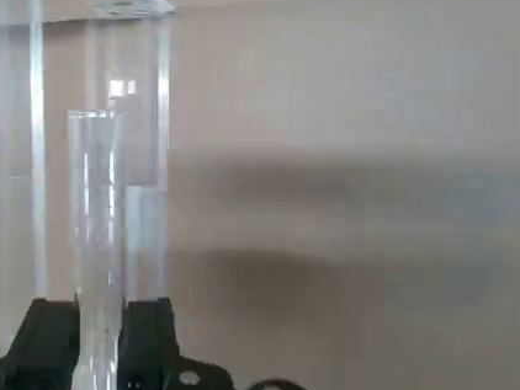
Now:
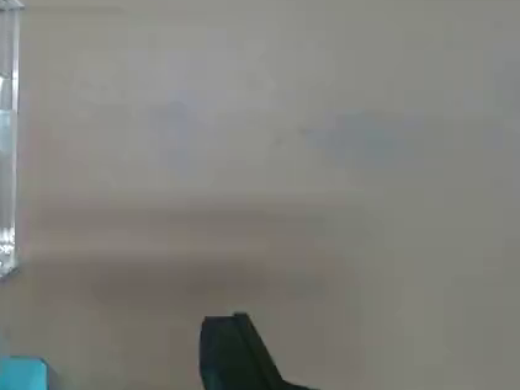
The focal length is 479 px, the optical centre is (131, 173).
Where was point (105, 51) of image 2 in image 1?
[323, 79]
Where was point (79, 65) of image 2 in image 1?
[272, 108]
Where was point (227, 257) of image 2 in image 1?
out of view
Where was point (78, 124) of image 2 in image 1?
[270, 213]
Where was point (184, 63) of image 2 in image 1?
[495, 96]
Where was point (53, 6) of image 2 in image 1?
[224, 6]
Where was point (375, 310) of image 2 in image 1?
out of view
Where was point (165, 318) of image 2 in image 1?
out of view
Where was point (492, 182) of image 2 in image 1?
out of view
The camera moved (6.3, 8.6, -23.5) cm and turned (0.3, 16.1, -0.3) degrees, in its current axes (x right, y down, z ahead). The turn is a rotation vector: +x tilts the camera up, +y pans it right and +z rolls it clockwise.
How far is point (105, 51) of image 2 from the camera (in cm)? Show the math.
Match in image 1: (323, 79)
Lens distortion: small
Corrected for the turn = (323, 79) rotated by (-0.3, -16.1, 0.3) degrees = (180, 88)
Disparity in x = 180 - 105 = 75 px
Pixels from centre = 180 - 131 = 49 px
Depth = (focal length * move right - pixels from centre * move ahead) / disparity = (479 * 6.3 - 49 * (-23.5)) / 75 = (3017.7 - (-1151.5)) / 75 = 4169.2 / 75 = 55.6 cm
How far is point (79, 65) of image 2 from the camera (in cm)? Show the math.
Match in image 1: (272, 108)
Lens distortion: small
Corrected for the turn = (272, 108) rotated by (-0.3, -16.1, 0.3) degrees = (134, 114)
Disparity in x = 134 - 79 = 55 px
Pixels from centre = 134 - 131 = 3 px
Depth = (focal length * move right - pixels from centre * move ahead) / disparity = (479 * 6.3 - 3 * (-23.5)) / 55 = (3017.7 - (-70.5)) / 55 = 3088.2 / 55 = 56.1 cm
